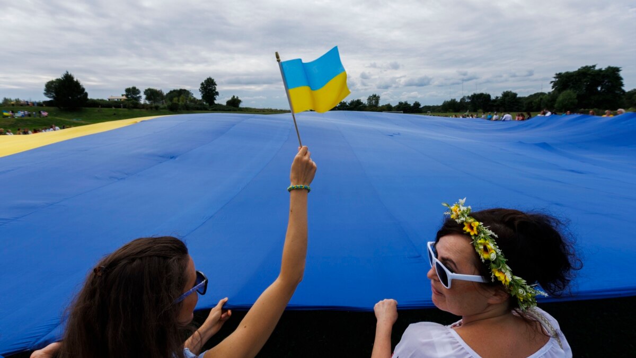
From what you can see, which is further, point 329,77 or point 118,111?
point 118,111

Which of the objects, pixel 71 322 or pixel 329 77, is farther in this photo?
pixel 329 77

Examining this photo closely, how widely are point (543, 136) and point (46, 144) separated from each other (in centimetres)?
1093

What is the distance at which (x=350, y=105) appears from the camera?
81.4ft

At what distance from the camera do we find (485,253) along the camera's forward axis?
43.6 inches

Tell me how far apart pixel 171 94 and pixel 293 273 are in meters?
76.2

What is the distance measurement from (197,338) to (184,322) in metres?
0.36

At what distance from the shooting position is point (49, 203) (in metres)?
3.19

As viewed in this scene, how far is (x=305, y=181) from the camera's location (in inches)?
46.4

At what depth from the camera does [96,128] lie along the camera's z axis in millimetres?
7543

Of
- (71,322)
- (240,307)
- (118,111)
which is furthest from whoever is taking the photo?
(118,111)

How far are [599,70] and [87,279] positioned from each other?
62.1 metres

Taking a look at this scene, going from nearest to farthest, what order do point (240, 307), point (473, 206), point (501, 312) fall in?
1. point (501, 312)
2. point (240, 307)
3. point (473, 206)

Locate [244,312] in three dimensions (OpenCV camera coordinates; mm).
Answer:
(-725, 1319, 3195)

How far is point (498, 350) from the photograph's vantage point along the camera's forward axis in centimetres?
101

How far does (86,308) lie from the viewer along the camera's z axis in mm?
872

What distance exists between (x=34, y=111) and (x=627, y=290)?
5069cm

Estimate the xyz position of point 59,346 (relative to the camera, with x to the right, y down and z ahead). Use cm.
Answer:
(-86, 55, 107)

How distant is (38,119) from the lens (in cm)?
3192

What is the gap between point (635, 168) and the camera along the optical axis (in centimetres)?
545

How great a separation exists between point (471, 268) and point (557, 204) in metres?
3.27

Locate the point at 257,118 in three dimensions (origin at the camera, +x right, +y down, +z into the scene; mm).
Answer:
(-1347, -1353, 7184)

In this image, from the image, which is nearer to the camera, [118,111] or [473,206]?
[473,206]
